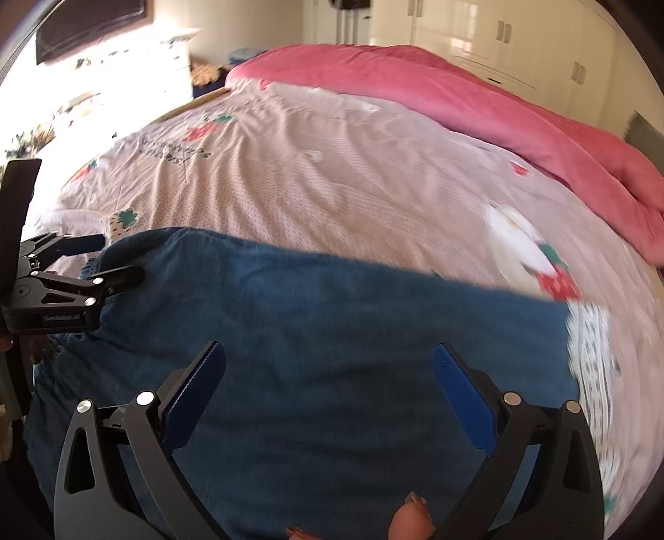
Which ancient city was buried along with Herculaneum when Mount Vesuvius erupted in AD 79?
The Roman city of Pompeii was buried in that eruption.
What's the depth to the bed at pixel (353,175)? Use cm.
27.5 cm.
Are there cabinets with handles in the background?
Yes, there are.
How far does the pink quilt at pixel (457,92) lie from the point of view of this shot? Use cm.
36.6 cm.
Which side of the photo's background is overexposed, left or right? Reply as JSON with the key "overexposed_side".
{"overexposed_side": "left"}
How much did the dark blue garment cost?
Can't tell from the photo.
